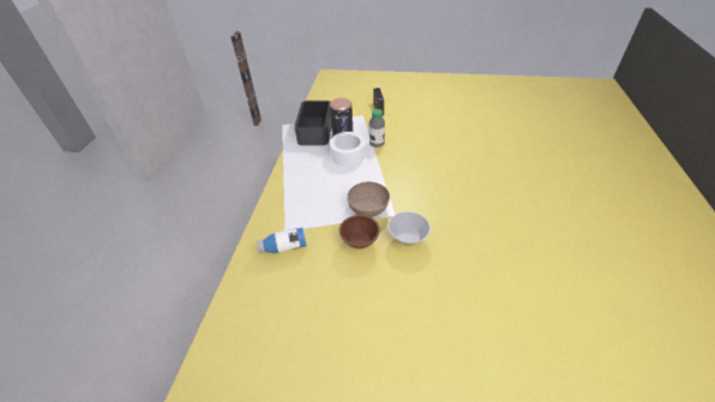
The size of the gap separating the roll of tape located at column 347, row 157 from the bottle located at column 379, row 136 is 30 millimeters.
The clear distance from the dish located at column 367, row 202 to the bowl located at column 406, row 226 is 36 millimeters.
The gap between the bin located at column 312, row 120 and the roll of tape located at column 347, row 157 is 37 millimeters.
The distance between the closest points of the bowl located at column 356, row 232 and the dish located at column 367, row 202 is 13 millimeters.
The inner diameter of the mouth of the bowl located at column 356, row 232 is 83 millimeters.
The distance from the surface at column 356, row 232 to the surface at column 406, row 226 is 117 millimeters.
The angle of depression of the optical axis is 44 degrees.
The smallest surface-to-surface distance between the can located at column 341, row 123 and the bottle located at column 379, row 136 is 53 millimeters.
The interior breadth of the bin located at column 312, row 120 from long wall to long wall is 82 millimeters.
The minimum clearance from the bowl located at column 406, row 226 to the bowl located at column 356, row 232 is 19 millimeters.
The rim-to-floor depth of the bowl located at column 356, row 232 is 35 millimeters.
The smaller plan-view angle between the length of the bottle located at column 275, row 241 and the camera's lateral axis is 15 degrees.
